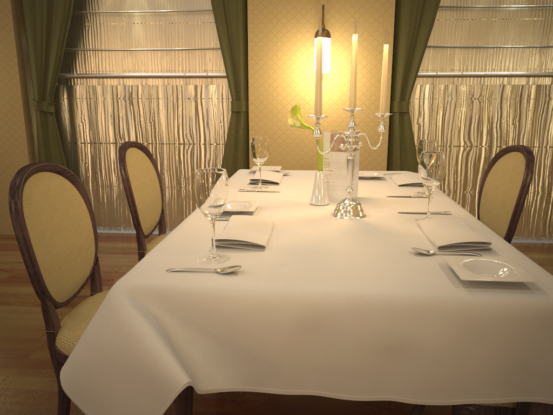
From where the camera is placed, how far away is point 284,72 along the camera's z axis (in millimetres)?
3647

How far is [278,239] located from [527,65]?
3.25 meters

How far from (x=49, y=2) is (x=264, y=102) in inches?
72.1

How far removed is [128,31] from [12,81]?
100 centimetres

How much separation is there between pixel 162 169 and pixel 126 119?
0.51m

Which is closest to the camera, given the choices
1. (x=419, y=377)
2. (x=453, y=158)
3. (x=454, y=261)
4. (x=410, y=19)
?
(x=419, y=377)

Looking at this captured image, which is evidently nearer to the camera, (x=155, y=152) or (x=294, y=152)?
(x=294, y=152)

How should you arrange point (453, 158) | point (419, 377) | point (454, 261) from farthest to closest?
point (453, 158)
point (454, 261)
point (419, 377)

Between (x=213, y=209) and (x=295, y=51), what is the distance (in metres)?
2.74

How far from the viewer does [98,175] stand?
13.6ft

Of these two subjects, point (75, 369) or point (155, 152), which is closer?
point (75, 369)

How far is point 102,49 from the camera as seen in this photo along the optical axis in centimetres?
389

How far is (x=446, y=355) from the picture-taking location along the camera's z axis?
3.30 feet

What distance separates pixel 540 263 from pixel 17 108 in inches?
165

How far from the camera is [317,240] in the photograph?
138 cm

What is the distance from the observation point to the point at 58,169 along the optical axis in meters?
1.61

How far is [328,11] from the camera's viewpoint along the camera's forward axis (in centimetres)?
352

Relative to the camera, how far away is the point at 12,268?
130 inches

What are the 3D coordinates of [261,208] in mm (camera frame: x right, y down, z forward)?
(-55, 3, 1773)

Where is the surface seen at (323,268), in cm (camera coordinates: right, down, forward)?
(11, 15, 115)

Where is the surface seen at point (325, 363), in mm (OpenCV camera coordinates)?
(106, 339, 1039)

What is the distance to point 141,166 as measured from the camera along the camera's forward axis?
7.54 ft

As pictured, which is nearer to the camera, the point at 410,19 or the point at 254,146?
the point at 254,146
